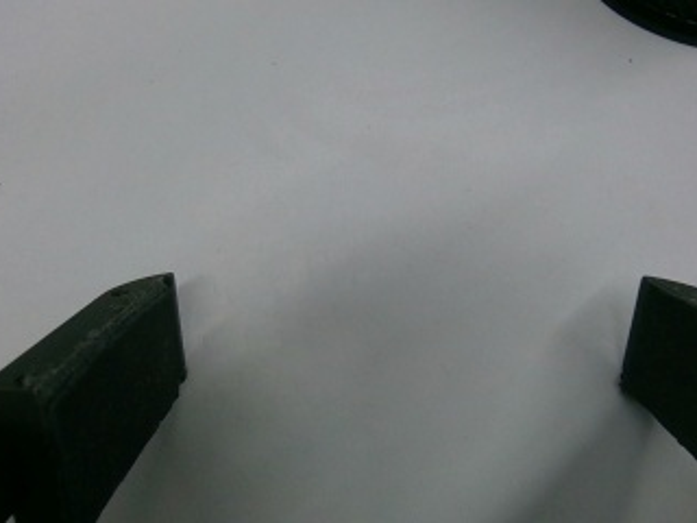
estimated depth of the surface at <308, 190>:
12 cm
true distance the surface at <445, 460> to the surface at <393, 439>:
1 cm
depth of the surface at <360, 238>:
12 cm
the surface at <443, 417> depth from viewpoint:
10 cm
